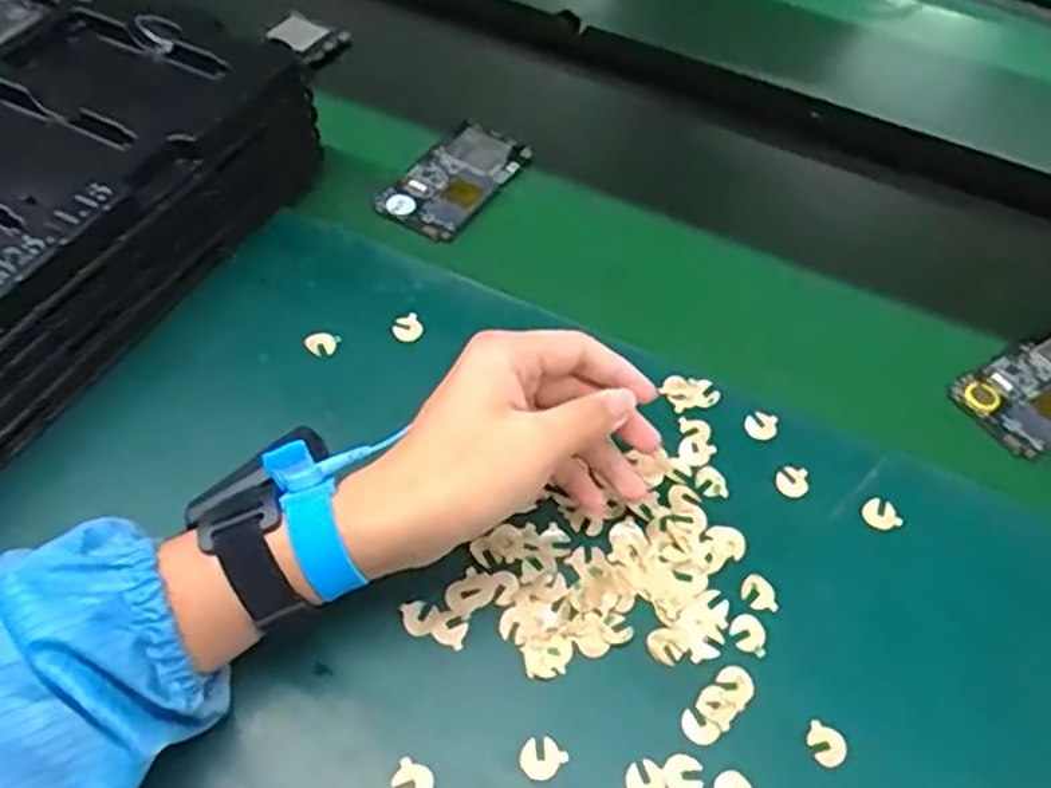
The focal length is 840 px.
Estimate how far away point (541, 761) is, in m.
0.38
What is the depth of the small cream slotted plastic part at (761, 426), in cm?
49.7
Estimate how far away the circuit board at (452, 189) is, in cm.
61.1
